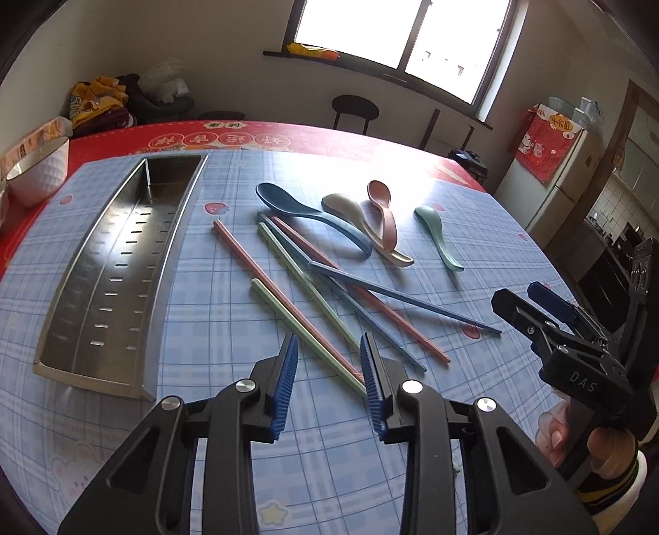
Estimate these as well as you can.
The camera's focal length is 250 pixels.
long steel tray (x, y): [119, 264]
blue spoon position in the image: [305, 212]
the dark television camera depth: not in frame
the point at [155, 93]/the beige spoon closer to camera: the beige spoon
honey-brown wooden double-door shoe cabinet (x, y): no honey-brown wooden double-door shoe cabinet visible
